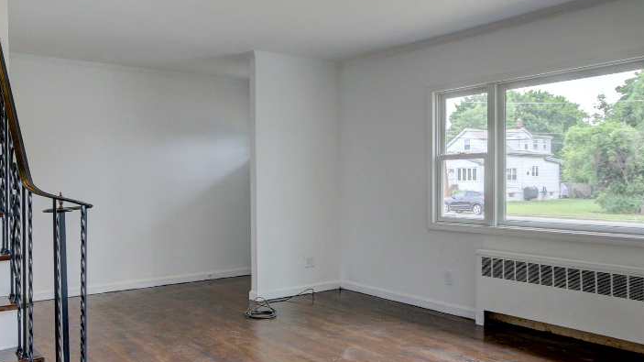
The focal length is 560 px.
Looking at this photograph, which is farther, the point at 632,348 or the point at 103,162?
the point at 103,162

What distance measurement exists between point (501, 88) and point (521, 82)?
19cm

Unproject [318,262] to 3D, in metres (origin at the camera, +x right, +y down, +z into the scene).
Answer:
(-0.04, 0.86, 5.82)

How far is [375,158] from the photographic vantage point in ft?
18.3

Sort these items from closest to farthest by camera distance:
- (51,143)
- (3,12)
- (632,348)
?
(3,12) → (632,348) → (51,143)

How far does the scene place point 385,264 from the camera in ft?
18.1

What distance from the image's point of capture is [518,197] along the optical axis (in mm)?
4498

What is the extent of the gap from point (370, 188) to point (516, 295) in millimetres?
1891

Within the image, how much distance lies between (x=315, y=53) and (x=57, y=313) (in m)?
3.88

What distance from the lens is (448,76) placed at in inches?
193

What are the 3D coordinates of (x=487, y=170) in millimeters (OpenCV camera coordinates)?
(1380, -92, 4663)

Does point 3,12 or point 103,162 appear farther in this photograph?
point 103,162

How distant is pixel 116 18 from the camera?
417 cm

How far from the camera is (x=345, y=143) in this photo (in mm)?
5921

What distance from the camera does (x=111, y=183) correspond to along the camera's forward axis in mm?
5827

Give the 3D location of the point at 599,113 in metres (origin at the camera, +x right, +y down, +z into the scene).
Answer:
(1.97, -0.48, 3.99)

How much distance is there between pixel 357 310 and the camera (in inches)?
197

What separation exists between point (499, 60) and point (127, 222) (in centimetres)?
404

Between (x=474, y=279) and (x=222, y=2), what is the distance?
2952mm

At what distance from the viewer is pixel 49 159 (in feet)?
17.8

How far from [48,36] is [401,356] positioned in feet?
12.6

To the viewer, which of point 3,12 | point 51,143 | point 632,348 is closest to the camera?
point 3,12
